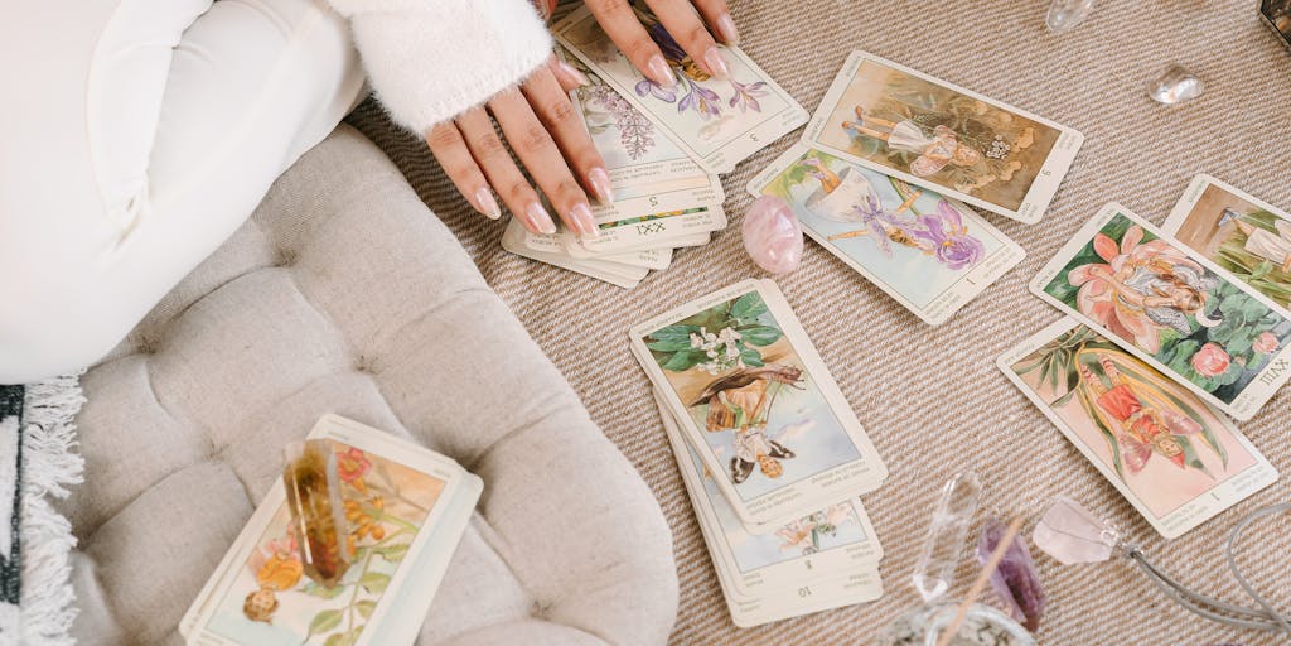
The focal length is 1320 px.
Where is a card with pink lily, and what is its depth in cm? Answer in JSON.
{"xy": [1137, 427], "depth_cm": 55.9}
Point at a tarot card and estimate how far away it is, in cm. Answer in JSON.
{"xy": [943, 139], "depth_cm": 62.3}
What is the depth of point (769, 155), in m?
0.63
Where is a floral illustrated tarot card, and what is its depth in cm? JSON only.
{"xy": [891, 230], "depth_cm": 60.2}
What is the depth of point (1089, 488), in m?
0.56
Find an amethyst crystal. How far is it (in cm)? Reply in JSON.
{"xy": [1014, 577], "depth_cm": 53.0}
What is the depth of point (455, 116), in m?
0.59
